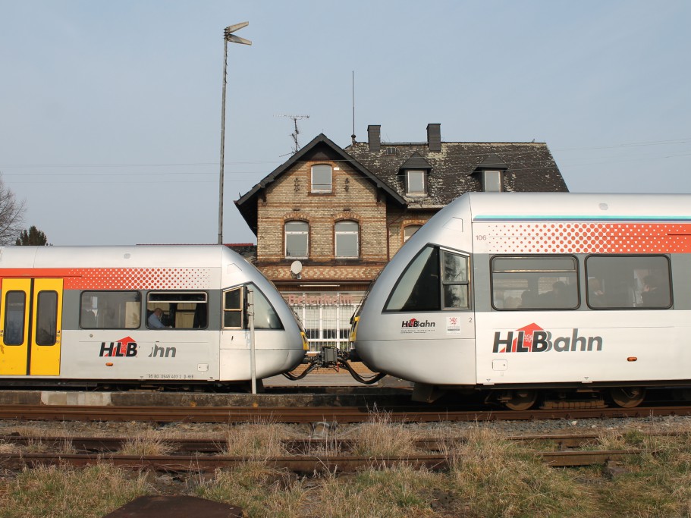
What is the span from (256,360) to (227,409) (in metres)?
1.89

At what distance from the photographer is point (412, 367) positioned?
950 cm

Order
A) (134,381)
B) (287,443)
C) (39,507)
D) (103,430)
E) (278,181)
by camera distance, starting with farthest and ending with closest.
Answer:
(278,181)
(134,381)
(103,430)
(287,443)
(39,507)

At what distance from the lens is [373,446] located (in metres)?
7.12

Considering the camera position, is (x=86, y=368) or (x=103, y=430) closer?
(x=103, y=430)

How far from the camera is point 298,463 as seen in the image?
6727 mm

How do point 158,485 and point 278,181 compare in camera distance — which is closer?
point 158,485

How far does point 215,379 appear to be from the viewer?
12150 mm

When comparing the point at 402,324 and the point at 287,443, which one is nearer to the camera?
the point at 287,443

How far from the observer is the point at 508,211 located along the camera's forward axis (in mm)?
9623

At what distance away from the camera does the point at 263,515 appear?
5.15 m

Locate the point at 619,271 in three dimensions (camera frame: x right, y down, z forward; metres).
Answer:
(4.11, 0.19, 9.58)

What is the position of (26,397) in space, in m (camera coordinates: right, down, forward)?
(-5.94, 2.57, 11.86)

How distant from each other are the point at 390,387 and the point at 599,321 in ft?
18.9

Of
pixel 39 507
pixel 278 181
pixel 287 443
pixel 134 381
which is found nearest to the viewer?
pixel 39 507

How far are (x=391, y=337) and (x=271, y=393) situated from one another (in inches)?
153

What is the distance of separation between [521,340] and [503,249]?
4.47ft

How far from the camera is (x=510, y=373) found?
921 centimetres

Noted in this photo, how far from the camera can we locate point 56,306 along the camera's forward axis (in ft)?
41.5

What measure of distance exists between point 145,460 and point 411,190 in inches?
915

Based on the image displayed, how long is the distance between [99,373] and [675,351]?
10.1 metres

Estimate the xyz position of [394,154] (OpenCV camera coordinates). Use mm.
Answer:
(2450, -5281, 32154)

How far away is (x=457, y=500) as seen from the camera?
5.66 m
